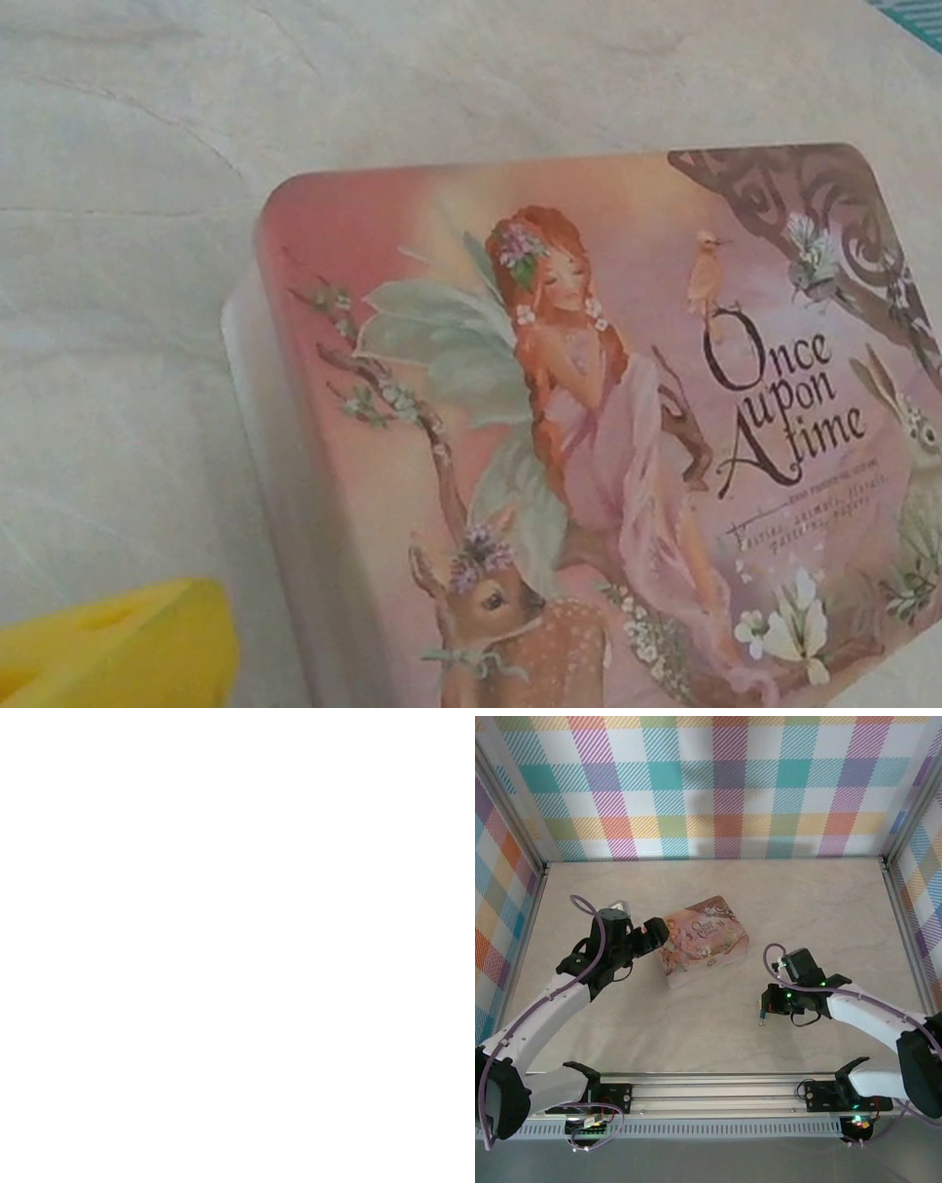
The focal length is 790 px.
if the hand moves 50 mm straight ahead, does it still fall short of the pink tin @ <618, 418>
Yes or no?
Yes.
